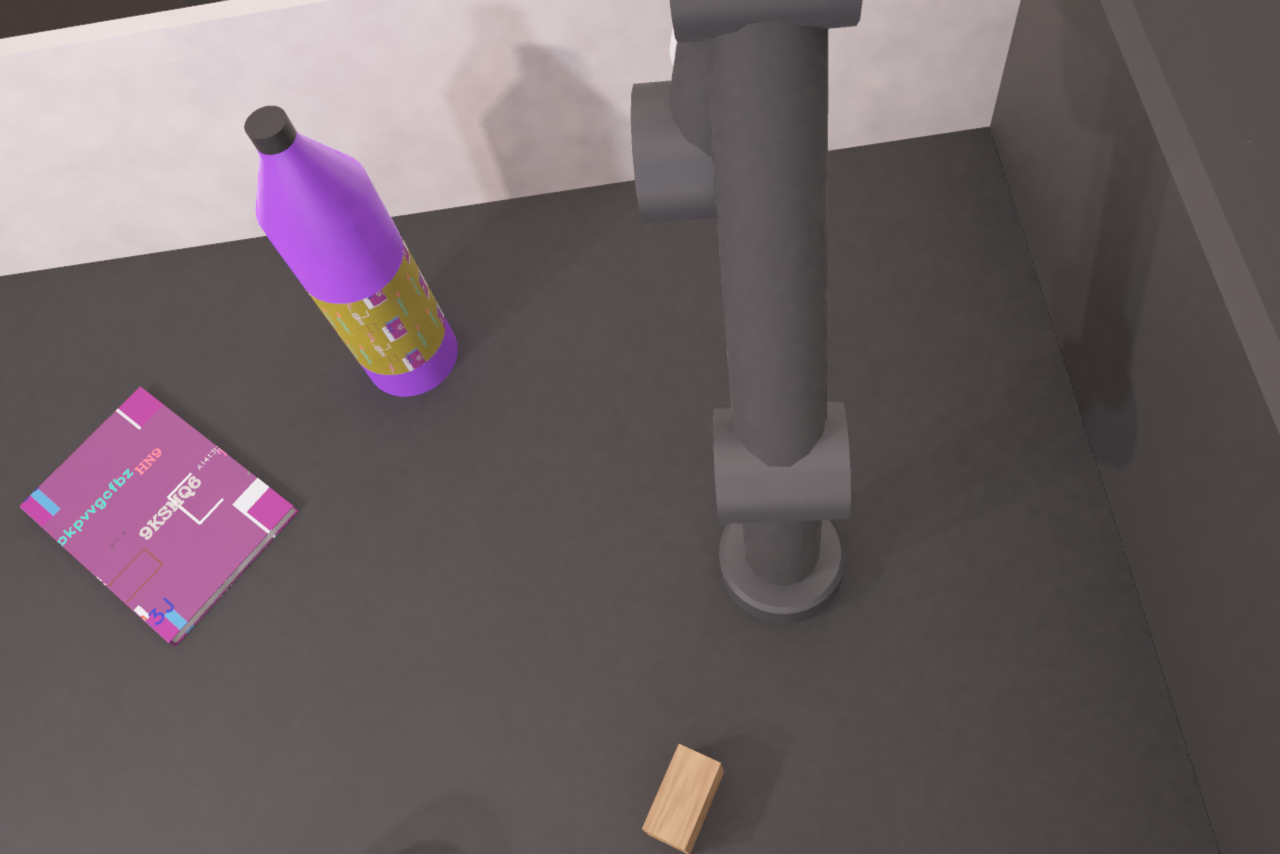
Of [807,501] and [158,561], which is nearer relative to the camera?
[807,501]

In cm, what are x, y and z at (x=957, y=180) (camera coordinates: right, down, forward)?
(30.3, -23.5, 99.0)

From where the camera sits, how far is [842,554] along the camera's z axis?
803 millimetres

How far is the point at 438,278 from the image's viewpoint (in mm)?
1016

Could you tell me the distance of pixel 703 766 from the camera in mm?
738

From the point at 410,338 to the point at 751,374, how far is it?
1.315 ft

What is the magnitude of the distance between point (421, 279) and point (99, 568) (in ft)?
1.25

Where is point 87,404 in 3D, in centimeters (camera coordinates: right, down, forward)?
(-53.4, -2.2, 100.2)

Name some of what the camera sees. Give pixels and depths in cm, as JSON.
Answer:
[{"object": "block", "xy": [683, 799], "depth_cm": 72.9}, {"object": "book", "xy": [158, 514], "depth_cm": 92.2}]

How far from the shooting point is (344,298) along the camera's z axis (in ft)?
2.68

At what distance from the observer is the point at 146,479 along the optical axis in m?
0.94

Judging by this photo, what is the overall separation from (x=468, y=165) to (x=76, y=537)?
492 mm

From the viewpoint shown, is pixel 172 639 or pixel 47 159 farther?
pixel 47 159

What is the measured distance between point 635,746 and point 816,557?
20.0cm

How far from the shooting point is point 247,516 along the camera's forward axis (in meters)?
0.91

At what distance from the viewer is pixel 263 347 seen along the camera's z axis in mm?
1005

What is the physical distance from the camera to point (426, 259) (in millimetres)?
1029
